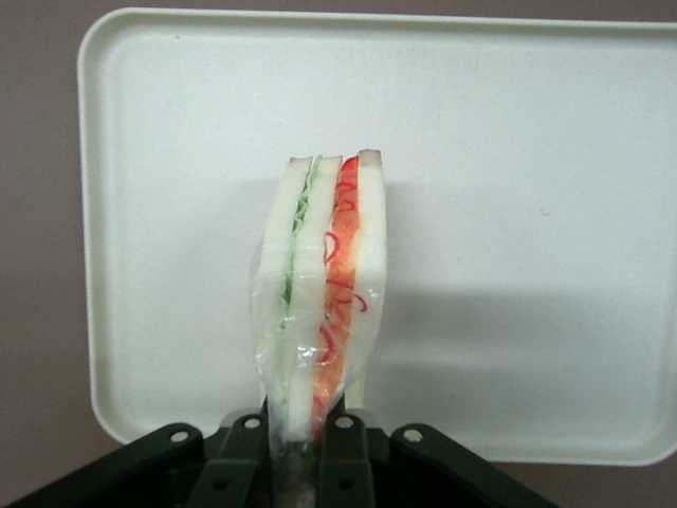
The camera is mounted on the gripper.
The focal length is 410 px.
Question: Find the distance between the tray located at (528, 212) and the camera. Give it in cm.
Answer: 25.1 cm

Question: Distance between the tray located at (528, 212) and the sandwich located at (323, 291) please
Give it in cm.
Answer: 17.6 cm

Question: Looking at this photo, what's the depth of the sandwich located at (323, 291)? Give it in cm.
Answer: 12.8 cm

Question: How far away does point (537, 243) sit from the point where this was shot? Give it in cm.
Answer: 25.3 cm

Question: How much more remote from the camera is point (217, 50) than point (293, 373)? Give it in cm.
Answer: 11.5 cm

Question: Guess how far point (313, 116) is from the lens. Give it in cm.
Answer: 24.6 cm

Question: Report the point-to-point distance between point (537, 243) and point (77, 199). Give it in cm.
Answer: 28.8 cm

